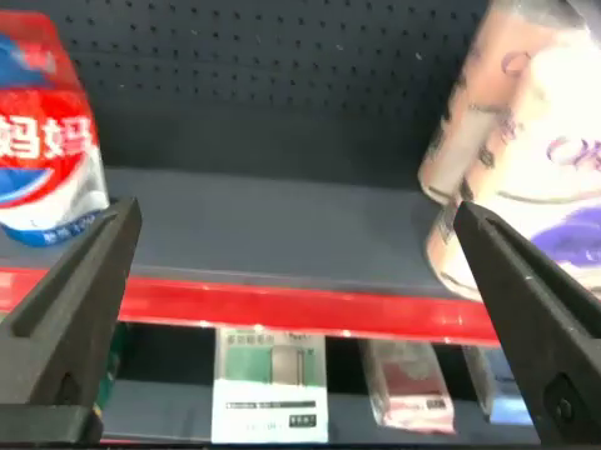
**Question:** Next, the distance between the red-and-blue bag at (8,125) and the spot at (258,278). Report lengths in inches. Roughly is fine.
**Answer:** 8 inches.

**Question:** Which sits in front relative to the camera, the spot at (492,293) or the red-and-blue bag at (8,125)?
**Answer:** The spot at (492,293).

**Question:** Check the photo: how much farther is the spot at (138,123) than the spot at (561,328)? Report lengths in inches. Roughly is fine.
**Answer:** 15 inches.

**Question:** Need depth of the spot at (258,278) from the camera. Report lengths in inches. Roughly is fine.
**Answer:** 13 inches.

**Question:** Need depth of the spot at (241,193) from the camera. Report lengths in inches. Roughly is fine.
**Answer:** 16 inches.

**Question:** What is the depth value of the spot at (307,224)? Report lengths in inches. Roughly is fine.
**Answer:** 15 inches.

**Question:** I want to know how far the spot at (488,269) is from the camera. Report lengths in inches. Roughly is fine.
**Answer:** 5 inches.

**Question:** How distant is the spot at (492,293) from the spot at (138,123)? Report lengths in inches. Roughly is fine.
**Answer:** 18 inches.

